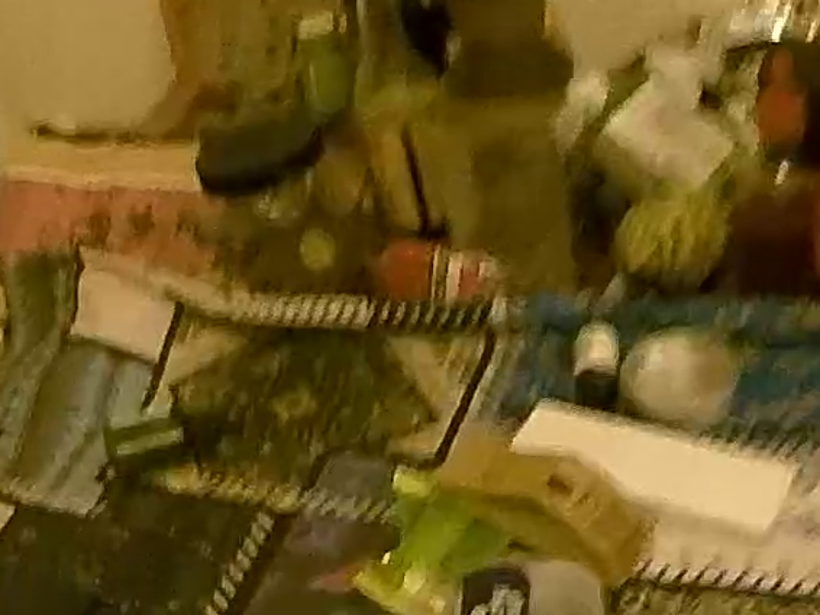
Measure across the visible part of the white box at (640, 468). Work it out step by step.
Actual size ≈ 15.6 cm
Edge pixels: (513, 438), (786, 503)
Apparent size = sqrt((786 - 513)^2 + (503 - 438)^2) = 281 px
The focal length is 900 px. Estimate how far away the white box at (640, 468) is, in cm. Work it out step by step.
Depth = focal length * actual size / apparent size = 900 * 15.6 / 281 = 50.0 cm
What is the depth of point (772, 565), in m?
0.429
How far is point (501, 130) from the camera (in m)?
0.556
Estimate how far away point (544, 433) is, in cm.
50.7
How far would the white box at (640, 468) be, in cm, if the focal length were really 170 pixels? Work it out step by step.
Depth = focal length * actual size / apparent size = 170 * 15.6 / 281 = 9.4 cm
